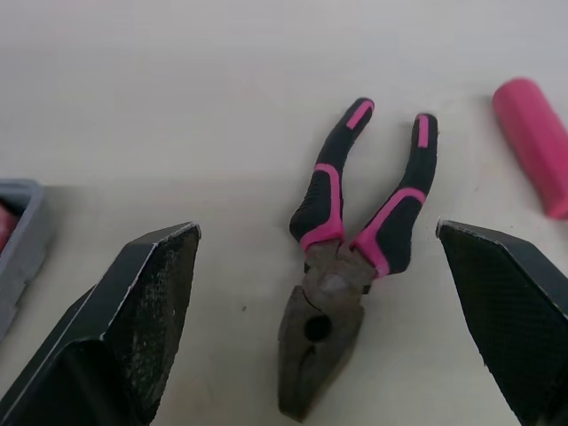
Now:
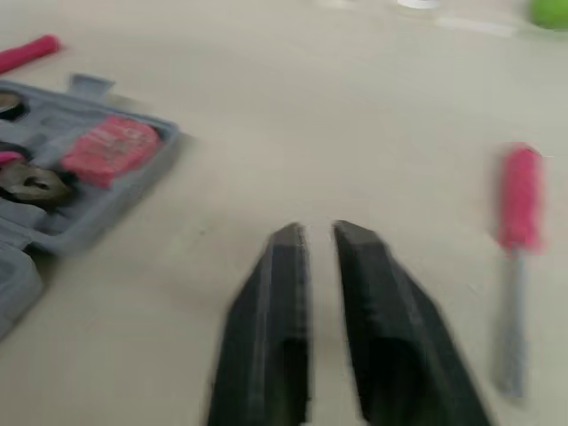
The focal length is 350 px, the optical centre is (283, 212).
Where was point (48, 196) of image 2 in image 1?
out of view
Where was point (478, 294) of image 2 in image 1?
hidden
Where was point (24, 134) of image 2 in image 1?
out of view
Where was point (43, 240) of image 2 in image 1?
out of view
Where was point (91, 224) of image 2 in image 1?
out of view
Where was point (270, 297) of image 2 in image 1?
on the gripper
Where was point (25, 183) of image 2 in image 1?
out of view
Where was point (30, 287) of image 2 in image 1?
out of view
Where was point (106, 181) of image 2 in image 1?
out of view
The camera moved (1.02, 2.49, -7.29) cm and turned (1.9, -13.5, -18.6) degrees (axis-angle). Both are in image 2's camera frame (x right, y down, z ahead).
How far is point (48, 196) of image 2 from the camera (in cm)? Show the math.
Same point in image 1: out of view, so can't triangulate
Depth by eye ≈ 21.1 cm
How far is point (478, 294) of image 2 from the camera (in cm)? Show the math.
Same point in image 1: hidden, so can't triangulate
Depth by eye ≈ 18.7 cm
